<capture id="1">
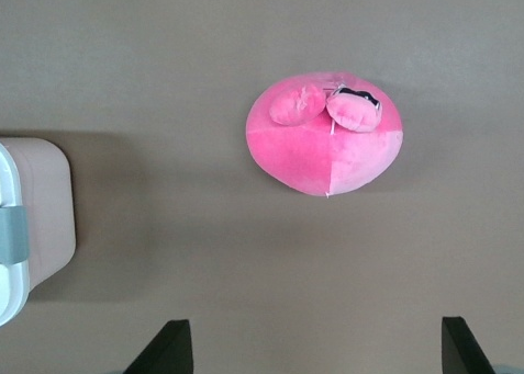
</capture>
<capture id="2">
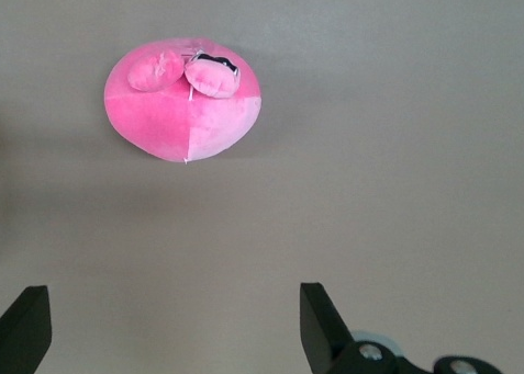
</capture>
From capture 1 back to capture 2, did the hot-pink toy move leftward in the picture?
yes
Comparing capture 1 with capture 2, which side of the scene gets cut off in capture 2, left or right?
left
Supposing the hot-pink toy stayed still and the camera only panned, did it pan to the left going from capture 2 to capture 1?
yes
